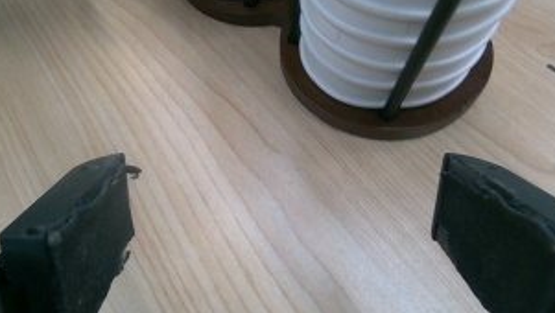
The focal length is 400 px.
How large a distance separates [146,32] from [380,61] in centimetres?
14.5

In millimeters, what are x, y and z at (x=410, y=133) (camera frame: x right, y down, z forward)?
(62, -11, 193)

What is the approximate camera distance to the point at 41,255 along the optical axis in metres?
0.060

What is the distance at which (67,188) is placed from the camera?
0.248ft

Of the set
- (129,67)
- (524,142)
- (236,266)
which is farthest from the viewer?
(129,67)

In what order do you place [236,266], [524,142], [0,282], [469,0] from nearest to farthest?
1. [0,282]
2. [469,0]
3. [236,266]
4. [524,142]

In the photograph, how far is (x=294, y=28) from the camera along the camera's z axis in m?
0.206

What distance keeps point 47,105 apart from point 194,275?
0.129 m

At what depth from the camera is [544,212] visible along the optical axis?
72 millimetres

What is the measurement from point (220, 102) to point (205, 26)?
5.6 centimetres

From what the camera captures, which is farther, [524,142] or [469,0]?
[524,142]

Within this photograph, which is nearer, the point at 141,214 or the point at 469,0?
the point at 469,0

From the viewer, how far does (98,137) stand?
0.669 ft

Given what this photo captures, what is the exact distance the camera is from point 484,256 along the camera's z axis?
3.29 inches

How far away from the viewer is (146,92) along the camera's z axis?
0.216m

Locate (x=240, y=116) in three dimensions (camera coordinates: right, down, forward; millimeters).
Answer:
(-20, -21, 207)

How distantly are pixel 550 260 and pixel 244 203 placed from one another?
5.25 inches

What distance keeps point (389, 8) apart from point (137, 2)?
0.174 m

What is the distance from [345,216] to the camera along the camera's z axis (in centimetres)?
18.3

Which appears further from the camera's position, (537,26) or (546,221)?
(537,26)

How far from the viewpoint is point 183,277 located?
172 millimetres

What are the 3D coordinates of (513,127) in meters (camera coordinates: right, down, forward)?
(0.114, -0.014, 0.201)
